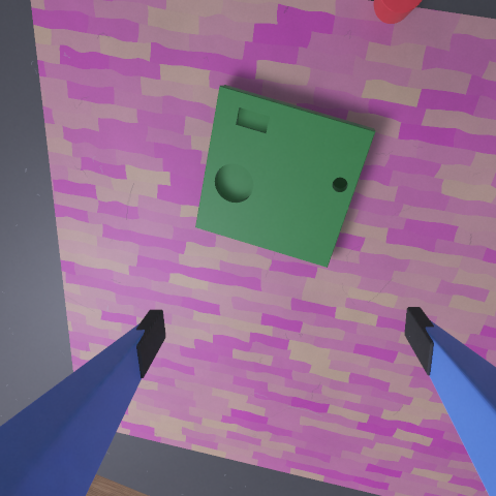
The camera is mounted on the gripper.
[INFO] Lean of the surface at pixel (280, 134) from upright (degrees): 90
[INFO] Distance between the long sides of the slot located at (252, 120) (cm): 1.0
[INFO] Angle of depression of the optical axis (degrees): 62
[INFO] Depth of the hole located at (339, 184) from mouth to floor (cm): 0.9
